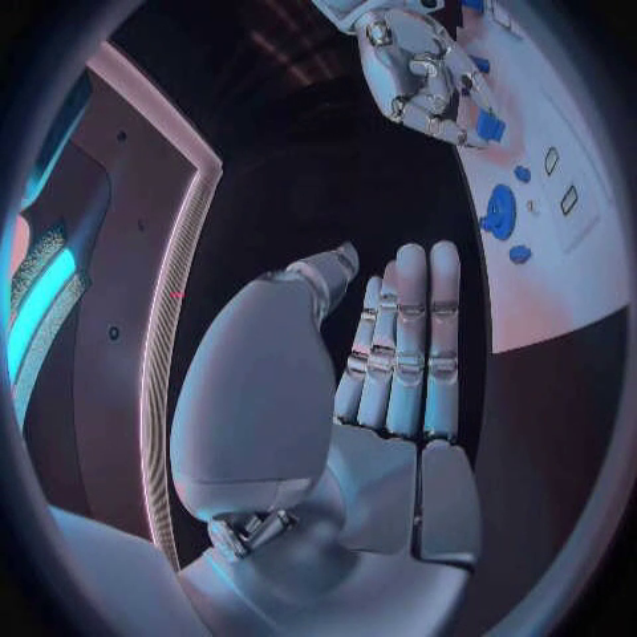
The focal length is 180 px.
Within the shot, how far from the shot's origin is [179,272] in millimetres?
1056

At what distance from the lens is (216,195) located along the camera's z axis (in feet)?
4.103

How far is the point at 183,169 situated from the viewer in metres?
1.091

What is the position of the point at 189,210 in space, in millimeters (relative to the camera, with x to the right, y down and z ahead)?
(-1078, -712, 1136)

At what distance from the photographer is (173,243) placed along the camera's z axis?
3.371 ft

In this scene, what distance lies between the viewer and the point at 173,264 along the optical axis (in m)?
1.019

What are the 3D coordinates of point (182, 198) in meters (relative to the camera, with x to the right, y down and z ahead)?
(-1.142, -0.797, 1.094)

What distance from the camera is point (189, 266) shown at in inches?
43.86

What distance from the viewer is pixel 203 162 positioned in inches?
49.32

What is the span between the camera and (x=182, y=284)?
3.494 ft

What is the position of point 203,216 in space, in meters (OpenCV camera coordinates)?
(-0.987, -0.688, 1.235)

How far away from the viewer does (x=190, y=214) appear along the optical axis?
45.08 inches
